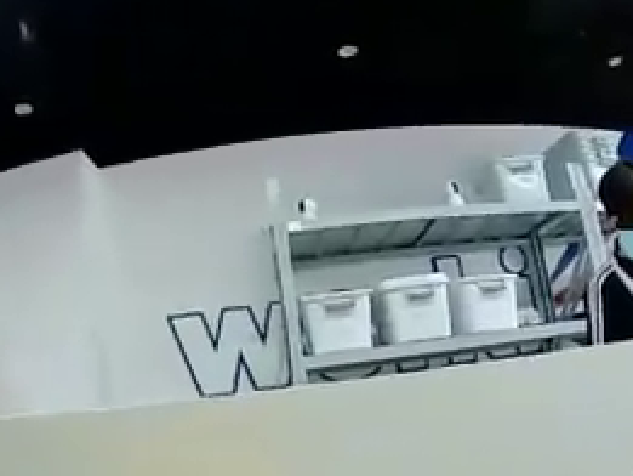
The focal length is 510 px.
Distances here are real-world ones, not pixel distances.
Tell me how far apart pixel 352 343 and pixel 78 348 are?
4.371 feet

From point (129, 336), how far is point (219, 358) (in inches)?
19.17

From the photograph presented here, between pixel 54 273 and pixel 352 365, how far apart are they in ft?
5.138

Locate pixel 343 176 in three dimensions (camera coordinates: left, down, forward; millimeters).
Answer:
(-153, -342, 2823)

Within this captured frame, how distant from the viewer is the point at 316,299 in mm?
2051

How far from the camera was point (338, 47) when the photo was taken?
8.227 feet

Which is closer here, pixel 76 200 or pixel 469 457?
pixel 469 457

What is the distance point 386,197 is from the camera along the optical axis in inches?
109.87

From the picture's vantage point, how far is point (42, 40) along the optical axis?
2.036 metres

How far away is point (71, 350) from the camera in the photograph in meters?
2.265

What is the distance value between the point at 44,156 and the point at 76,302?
0.981m

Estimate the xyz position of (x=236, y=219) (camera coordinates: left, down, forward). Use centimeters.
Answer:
(42.1, -9.9, 272.7)

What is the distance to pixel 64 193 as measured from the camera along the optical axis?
8.389ft

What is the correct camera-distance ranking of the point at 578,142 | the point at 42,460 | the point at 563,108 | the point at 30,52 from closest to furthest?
the point at 42,460, the point at 30,52, the point at 578,142, the point at 563,108

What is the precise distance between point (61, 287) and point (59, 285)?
0.020 meters

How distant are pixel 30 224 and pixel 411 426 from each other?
110.89 inches

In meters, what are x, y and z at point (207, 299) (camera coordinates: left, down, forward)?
(0.561, 0.317, 2.592)

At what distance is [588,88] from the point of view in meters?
2.884

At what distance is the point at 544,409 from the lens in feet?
0.396

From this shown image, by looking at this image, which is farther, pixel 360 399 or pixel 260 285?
pixel 260 285

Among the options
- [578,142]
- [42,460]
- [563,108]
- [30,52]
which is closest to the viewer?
[42,460]

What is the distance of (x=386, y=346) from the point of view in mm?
2083
